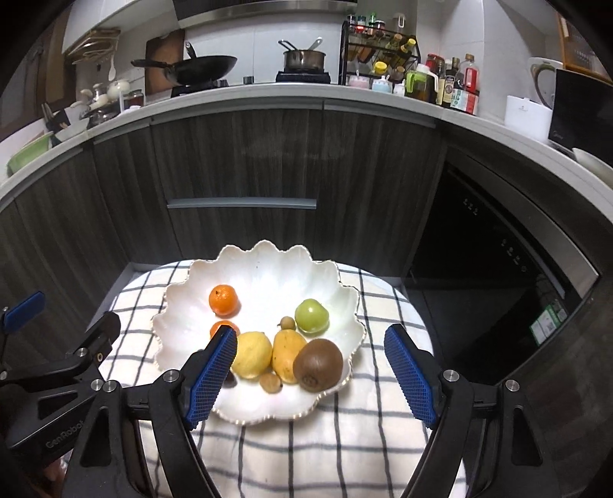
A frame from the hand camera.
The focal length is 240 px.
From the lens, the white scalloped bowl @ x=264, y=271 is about 39.9 centimetres away.
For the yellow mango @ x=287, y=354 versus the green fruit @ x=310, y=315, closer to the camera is the yellow mango.
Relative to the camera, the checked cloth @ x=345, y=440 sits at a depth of 22.4 centimetres.
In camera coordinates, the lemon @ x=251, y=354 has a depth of 25.3 centimetres.
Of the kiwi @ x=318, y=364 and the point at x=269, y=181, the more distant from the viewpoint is the point at x=269, y=181.
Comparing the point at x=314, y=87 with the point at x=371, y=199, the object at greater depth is the point at x=371, y=199.
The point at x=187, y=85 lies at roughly 67.5 centimetres from the camera.
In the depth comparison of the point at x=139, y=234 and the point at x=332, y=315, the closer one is the point at x=332, y=315.
